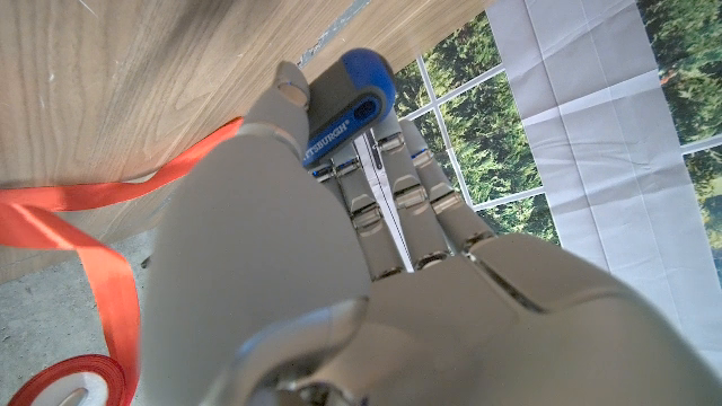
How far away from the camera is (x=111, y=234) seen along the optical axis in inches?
25.49

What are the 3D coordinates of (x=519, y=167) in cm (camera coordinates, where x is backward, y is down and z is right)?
(-43.2, -6.6, 28.2)

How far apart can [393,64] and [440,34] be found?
3.30 inches

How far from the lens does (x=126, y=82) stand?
0.635 ft

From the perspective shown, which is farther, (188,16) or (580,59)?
(580,59)

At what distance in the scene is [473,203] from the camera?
485 mm

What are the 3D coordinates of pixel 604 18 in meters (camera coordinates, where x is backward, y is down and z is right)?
(-0.342, -0.239, 0.339)

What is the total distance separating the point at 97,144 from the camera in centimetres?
25.2

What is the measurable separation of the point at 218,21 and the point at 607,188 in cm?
52.9

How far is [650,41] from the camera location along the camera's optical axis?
327 millimetres

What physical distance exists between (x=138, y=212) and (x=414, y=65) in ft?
2.168

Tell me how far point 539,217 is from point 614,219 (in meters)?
0.092

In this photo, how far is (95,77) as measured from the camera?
0.175 metres

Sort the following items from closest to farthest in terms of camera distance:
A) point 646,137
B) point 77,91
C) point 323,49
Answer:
point 77,91, point 323,49, point 646,137

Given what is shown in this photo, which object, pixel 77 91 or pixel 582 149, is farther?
pixel 582 149

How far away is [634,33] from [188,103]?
1.824 feet

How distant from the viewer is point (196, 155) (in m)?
0.391

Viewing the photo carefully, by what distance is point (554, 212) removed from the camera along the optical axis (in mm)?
422

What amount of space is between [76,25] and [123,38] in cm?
2.2

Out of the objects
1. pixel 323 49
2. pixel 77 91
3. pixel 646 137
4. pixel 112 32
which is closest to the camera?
pixel 112 32

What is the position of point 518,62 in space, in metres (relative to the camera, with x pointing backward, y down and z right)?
(-0.398, -0.214, 0.259)

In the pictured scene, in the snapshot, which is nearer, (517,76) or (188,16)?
(188,16)

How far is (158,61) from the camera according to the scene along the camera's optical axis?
0.187m
